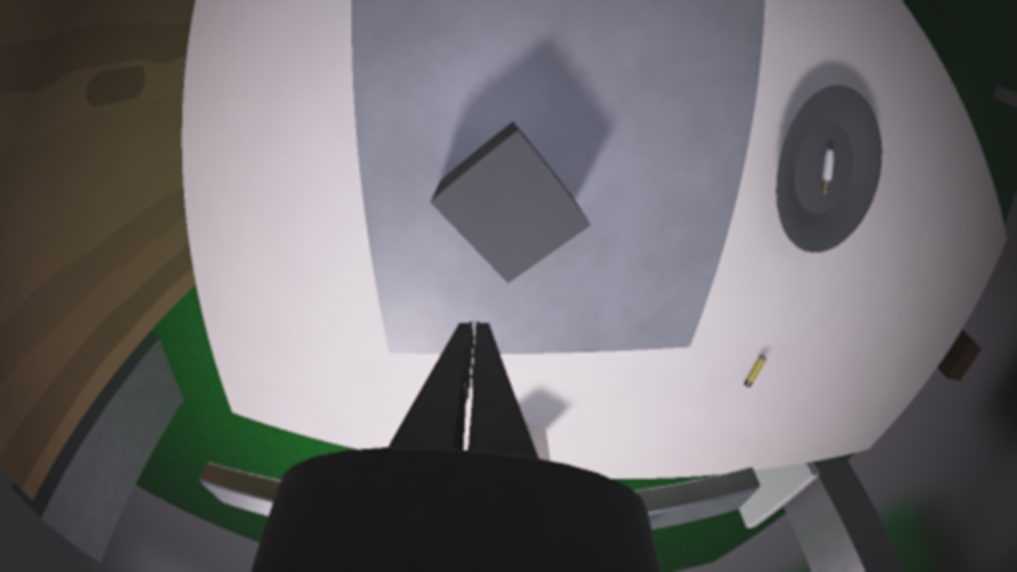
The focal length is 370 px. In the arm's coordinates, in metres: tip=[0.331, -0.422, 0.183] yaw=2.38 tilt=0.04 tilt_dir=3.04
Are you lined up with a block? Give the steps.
Block: at (509, 204)
Spot straight below the gripper: (481, 210)
Offset right in the picture ≈ 0.016 m
Offset up in the picture ≈ 0.003 m
Picture right, in the arm's axes = (cos(yaw), sin(yaw)) = (cos(2.38), sin(2.38)) = (-0.724, 0.690)
Picture up, in the arm's axes = (-sin(yaw), cos(yaw)) = (-0.690, -0.724)
Move = offset right · picture right + offset up · picture up = 0.016 · (-0.724, 0.690) + 0.003 · (-0.690, -0.724) = (-0.014, 0.009) m
New position = tip + move = (0.331, -0.422) + (-0.014, 0.009) = (0.317, -0.413) m
Distance to move = √((-0.014)² + 0.009²) = 0.017 m
Lined up (within 0.02 m)? 0.017 < 0.02, so yes
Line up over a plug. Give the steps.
Plug: at (827, 167)
Spot straight below the gripper: (481, 210)
Offset right in the picture ≈ 0.294 m
Offset up in the picture ≈ 0.034 m
Picture right, in the arm's axes = (cos(yaw), sin(yaw)) = (cos(2.38), sin(2.38)) = (-0.724, 0.690)
Picture up, in the arm's axes = (-sin(yaw), cos(yaw)) = (-0.690, -0.724)
Move = offset right · picture right + offset up · picture up = 0.294 · (-0.724, 0.690) + 0.034 · (-0.690, -0.724) = (-0.236, 0.178) m
New position = tip + move = (0.331, -0.422) + (-0.236, 0.178) = (0.095, -0.244) m
Distance to move = √((-0.236)² + 0.178²) = 0.296 m
Lined up before the move (within 0.02 m)? 0.296 ≥ 0.02, so no
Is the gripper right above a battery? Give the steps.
Battery: at (754, 371)
Spot straight below the gripper: (481, 210)
Offset right in the picture ≈ 0.295 m
Offset up in the picture ≈ -0.202 m
Picture right, in the arm's axes = (cos(yaw), sin(yaw)) = (cos(2.38), sin(2.38)) = (-0.724, 0.690)
Picture up, in the arm's axes = (-sin(yaw), cos(yaw)) = (-0.690, -0.724)
Move = offset right · picture right + offset up · picture up = 0.295 · (-0.724, 0.690) + (-0.202) · (-0.690, -0.724) = (-0.074, 0.350) m
New position = tip + move = (0.331, -0.422) + (-0.074, 0.350) = (0.257, -0.072) m
Distance to move = √((-0.074)² + 0.350²) = 0.358 m
Lined up (within 0.02 m)? 0.358 ≥ 0.02, so no
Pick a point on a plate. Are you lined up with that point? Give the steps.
Plate: at (803, 169)
Spot straight below the gripper: (481, 210)
Offset right in the picture ≈ 0.269 m
Offset up in the picture ≈ 0.028 m
Picture right, in the arm's axes = (cos(yaw), sin(yaw)) = (cos(2.38), sin(2.38)) = (-0.724, 0.690)
Picture up, in the arm's axes = (-sin(yaw), cos(yaw)) = (-0.690, -0.724)
Move = offset right · picture right + offset up · picture up = 0.269 · (-0.724, 0.690) + 0.028 · (-0.690, -0.724) = (-0.214, 0.165) m
New position = tip + move = (0.331, -0.422) + (-0.214, 0.165) = (0.117, -0.257) m
Distance to move = √((-0.214)² + 0.165²) = 0.270 m
Lined up (within 0.02 m)? 0.270 ≥ 0.02, so no
